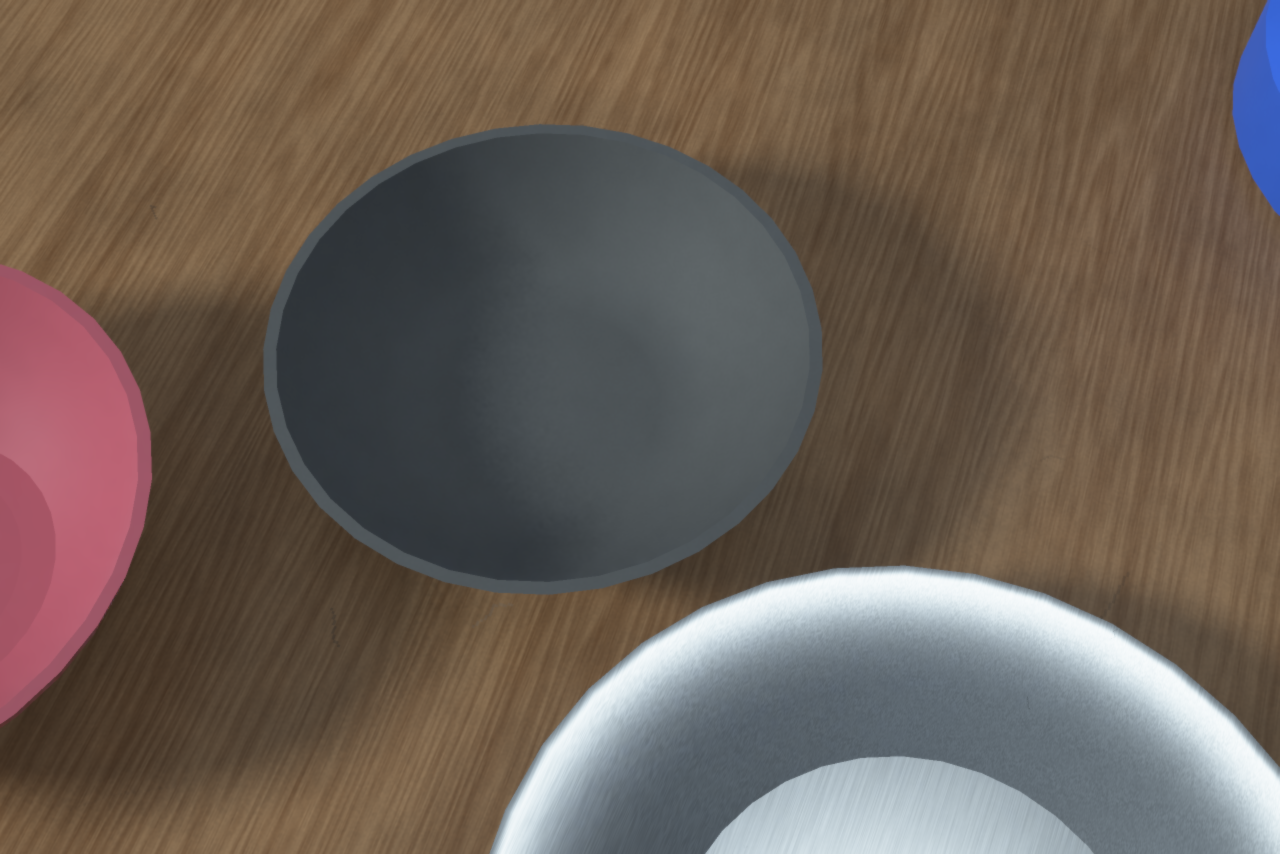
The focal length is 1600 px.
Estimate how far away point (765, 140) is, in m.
0.447
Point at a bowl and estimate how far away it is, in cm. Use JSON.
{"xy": [542, 359], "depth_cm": 40.6}
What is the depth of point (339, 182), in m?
0.439
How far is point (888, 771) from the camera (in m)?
0.352
